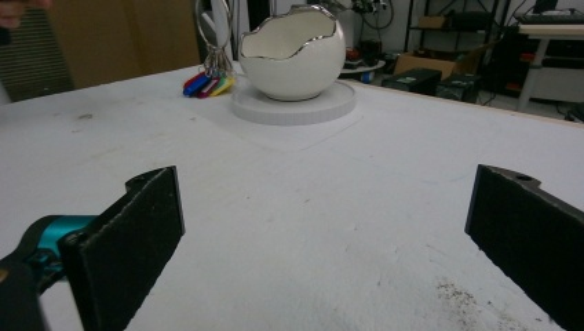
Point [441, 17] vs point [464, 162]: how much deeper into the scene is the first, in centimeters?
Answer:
By about 249.8 cm.
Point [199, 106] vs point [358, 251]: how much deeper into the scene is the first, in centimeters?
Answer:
By about 24.9 cm.
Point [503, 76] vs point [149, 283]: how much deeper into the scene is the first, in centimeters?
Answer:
By about 219.4 cm.
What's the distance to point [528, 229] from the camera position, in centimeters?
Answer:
The depth is 7.2 cm.
